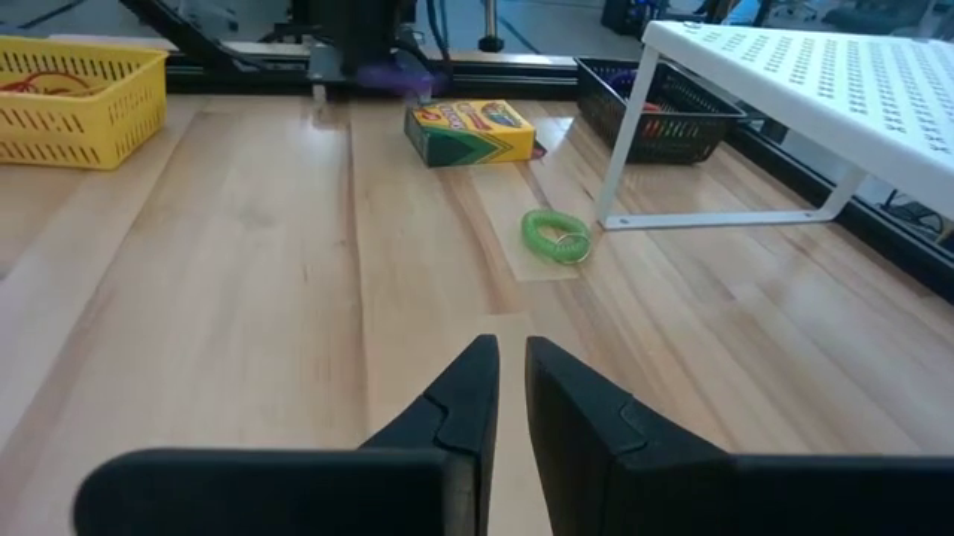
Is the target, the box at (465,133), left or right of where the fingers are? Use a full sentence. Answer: With the gripper as reference, the box at (465,133) sits to the left.
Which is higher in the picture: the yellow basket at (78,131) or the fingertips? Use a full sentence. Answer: The yellow basket at (78,131) is higher in the picture.
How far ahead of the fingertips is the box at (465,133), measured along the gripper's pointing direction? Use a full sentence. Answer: To be level with the box at (465,133), the gripper must still advance 31.3 centimetres.
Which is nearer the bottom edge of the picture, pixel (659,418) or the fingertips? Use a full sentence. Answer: Pixel (659,418) is closer to the bottom edge than the fingertips.
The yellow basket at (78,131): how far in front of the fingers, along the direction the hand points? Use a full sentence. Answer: For the fingertips to be even with the yellow basket at (78,131), the arm must advance 23.6 centimetres.
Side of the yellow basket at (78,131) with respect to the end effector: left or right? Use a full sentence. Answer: In the photo, the yellow basket at (78,131) is found to the left of the gripper.
